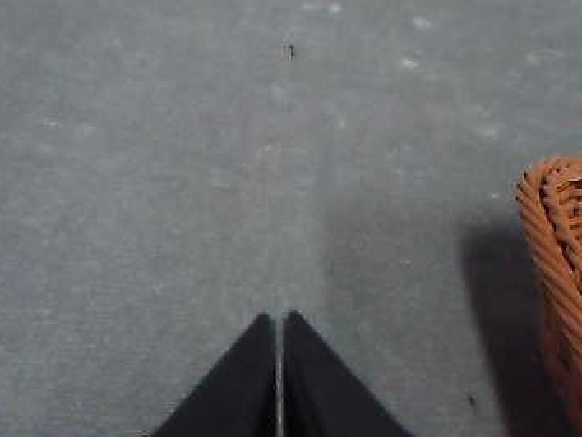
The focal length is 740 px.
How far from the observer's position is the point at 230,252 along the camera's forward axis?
32.0cm

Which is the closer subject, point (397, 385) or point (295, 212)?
point (397, 385)

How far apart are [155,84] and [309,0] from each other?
185mm

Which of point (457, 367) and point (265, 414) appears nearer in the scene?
point (265, 414)

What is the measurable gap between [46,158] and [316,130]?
5.64 inches

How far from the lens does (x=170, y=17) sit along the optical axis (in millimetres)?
482

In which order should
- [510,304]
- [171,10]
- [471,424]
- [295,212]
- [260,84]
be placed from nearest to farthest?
[471,424], [510,304], [295,212], [260,84], [171,10]

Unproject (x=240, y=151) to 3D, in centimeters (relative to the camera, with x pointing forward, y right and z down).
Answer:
(37.8, -2.6, -3.4)

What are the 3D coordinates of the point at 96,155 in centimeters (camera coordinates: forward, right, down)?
(35.3, -9.2, -3.0)

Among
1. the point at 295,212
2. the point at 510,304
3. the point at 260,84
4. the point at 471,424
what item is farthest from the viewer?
the point at 260,84

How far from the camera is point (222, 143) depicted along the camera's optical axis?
381 mm

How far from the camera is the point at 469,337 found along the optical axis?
30.7cm

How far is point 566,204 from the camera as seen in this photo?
0.29 metres

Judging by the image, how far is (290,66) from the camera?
0.46m

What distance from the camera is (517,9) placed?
2.016 feet

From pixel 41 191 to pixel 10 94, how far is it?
0.265 ft

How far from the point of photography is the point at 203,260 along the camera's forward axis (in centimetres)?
31.3

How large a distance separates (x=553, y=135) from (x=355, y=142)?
13.2 cm

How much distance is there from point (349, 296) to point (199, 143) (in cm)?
11.9

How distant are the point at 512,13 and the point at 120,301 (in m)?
0.45

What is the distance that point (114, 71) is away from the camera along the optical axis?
0.41 m

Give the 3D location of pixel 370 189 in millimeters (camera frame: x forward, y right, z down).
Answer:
(374, 40, -14)
